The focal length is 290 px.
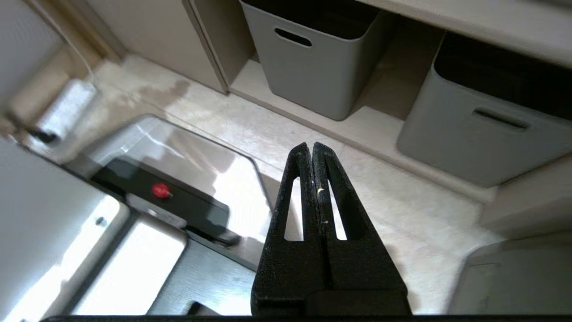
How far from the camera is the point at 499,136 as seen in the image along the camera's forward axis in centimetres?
47.4

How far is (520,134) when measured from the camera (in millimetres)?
447

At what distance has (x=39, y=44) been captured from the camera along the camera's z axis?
0.829 meters

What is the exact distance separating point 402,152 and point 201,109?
1.872 ft

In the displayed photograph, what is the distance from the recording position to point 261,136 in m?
0.806

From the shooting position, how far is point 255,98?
0.811m

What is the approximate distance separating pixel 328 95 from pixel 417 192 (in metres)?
0.326

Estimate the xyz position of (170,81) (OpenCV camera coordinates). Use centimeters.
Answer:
(-35.8, -25.2, 90.3)

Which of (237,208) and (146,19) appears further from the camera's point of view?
(146,19)

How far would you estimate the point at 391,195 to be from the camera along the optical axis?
28.22 inches

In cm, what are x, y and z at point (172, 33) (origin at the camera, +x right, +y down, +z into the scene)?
(-26.7, -30.5, 68.4)

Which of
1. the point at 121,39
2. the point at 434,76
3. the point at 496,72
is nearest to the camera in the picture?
the point at 434,76

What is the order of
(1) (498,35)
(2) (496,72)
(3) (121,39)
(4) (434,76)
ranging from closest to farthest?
(1) (498,35) → (4) (434,76) → (2) (496,72) → (3) (121,39)

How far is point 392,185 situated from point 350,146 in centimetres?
14.6

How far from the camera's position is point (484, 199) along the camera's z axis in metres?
0.650

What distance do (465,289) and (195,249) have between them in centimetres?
57.1

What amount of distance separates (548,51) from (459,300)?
498 millimetres

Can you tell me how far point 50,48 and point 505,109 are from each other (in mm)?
1149

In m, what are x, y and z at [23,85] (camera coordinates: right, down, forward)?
(-0.754, -0.219, 0.827)

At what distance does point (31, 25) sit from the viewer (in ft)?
2.614

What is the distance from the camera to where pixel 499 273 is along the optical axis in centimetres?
50.3

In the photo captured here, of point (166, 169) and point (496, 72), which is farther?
point (496, 72)

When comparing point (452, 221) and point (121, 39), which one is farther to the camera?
point (121, 39)
